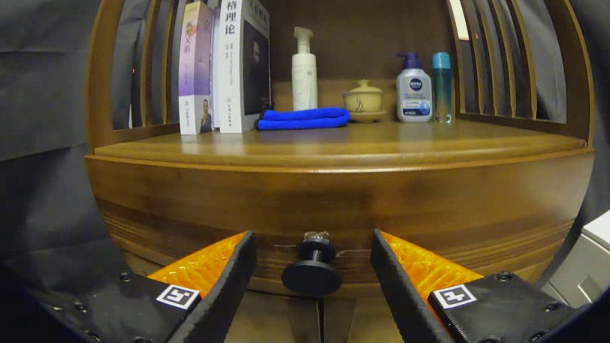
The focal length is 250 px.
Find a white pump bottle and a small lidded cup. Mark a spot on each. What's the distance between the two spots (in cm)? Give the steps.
White pump bottle: pixel (304, 71), depth ≈ 40.1 cm
Small lidded cup: pixel (364, 99), depth ≈ 40.3 cm
Offset across the image ≈ 11.4 cm
Depth offset = 40.3 − 40.1 = 0.2 cm
Distance = √(offset across the image² + depth offset²) = √(11.4² + 0.2²) = 11.4 cm
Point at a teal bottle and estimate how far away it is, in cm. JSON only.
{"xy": [442, 84], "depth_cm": 39.3}
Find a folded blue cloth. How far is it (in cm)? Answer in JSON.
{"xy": [303, 118], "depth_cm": 35.5}
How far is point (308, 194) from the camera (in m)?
0.16
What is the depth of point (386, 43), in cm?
47.9
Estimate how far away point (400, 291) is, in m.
0.08
